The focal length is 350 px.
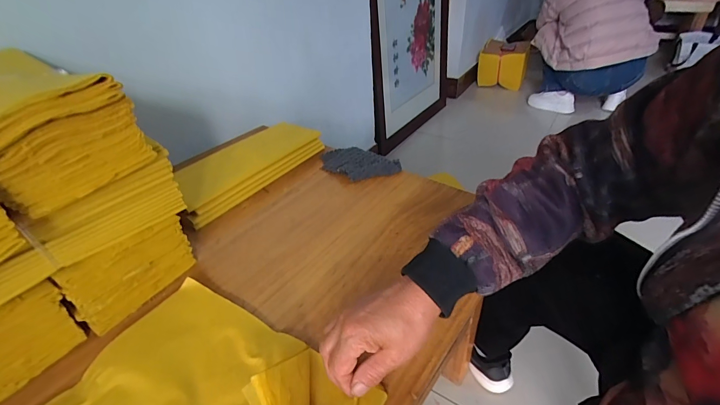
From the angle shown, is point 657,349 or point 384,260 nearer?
point 657,349

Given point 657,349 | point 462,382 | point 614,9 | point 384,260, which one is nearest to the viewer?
point 657,349

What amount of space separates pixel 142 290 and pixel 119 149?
189 mm

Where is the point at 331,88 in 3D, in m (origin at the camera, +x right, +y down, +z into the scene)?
(-0.118, -0.475, 1.467)

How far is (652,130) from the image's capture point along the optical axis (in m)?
0.256

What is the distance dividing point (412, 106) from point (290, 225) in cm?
139.2

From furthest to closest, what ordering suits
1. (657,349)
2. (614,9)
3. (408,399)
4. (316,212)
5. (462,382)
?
(614,9) > (462,382) > (316,212) > (408,399) > (657,349)

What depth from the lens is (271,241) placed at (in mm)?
548

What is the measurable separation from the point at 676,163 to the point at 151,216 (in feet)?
1.752

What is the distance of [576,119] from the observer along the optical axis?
6.108ft

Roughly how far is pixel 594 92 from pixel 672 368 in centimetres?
180.6

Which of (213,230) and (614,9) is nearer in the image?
(213,230)

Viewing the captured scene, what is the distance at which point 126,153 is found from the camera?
39.7 cm

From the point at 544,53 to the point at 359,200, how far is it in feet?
5.448

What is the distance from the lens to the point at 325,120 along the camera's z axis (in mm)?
1533

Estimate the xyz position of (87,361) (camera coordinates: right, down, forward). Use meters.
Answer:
(-0.313, 0.183, 0.405)

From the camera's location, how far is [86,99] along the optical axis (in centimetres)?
34.9

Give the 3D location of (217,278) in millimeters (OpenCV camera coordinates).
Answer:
(-199, 106, 489)

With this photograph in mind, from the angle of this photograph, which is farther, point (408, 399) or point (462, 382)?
point (462, 382)

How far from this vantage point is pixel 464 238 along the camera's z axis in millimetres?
314

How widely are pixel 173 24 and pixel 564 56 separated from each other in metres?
1.747

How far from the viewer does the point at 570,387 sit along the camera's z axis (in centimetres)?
76.5

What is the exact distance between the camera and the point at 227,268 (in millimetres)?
502
